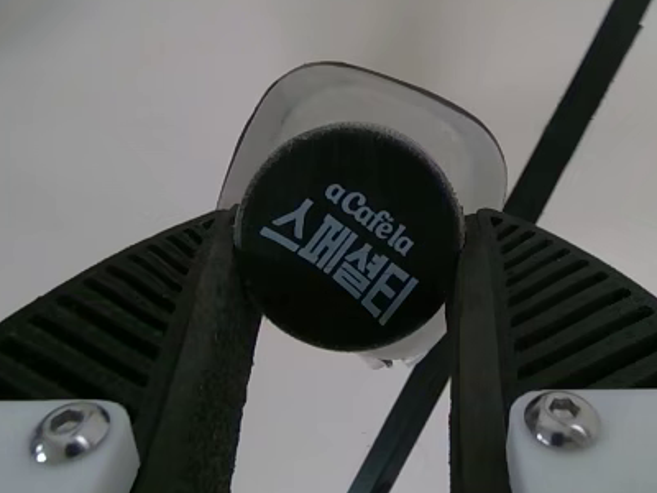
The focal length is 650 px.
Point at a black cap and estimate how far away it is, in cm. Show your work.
Position in the image: (350, 214)
Edges: (321, 345), (373, 127)
Span in the image = √((373 - 321)² + (345 - 127)²) = 224 px
Physical span ≈ 3.7 cm
Distance = focal length · physical span / span in the image = 650 · 3.7 / 224 = 10.7 cm
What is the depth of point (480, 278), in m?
0.097
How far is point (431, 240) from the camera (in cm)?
10.5
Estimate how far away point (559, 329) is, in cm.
8.7
